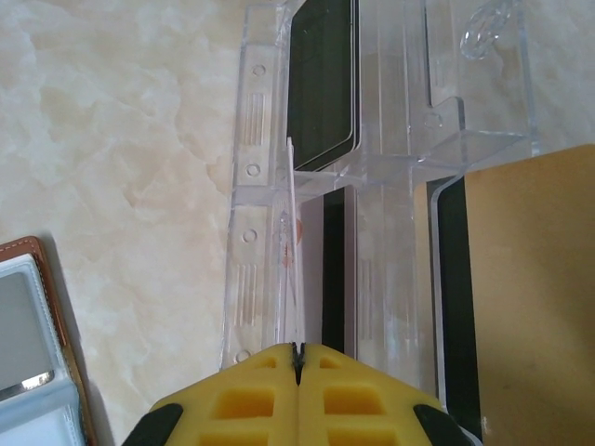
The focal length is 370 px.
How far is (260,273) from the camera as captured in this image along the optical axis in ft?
0.625

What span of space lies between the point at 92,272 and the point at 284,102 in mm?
138

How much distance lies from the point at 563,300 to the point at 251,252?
0.136 meters

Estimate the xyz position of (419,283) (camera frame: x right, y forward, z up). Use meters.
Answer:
(0.040, 0.121, -0.019)

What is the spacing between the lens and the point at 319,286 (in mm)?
133

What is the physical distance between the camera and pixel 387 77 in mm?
219

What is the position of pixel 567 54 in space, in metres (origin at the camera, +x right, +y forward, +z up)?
(0.173, 0.232, 0.111)

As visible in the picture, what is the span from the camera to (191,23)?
0.217 meters

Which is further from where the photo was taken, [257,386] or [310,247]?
[310,247]

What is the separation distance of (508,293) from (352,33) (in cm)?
10.6

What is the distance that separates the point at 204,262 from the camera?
190mm

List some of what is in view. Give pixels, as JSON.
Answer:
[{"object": "clear tray", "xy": [251, 186]}]

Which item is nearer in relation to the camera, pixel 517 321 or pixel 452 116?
pixel 517 321

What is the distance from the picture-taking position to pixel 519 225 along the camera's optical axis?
10.4cm

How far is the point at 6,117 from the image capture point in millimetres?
198

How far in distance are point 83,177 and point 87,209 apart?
0.71 inches

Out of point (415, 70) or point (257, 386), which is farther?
point (415, 70)

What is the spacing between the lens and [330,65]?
14.6cm
